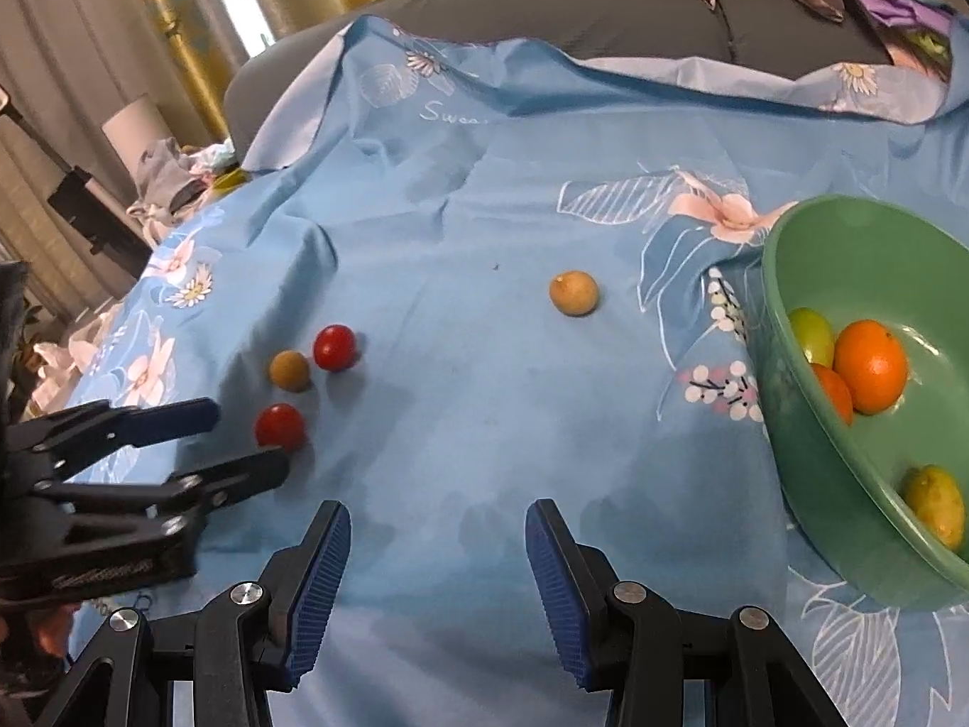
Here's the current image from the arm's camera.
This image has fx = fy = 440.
Question: I'm about to grab the red tomato @ 335,347. How wide is it, in cm? Reply in plain English.
Answer: 2.7 centimeters or so.

Question: Where along the depth axis is the red tomato @ 335,347, counting from the camera, in cm? Reply in plain English.
Answer: Looks like 25.5 centimeters.

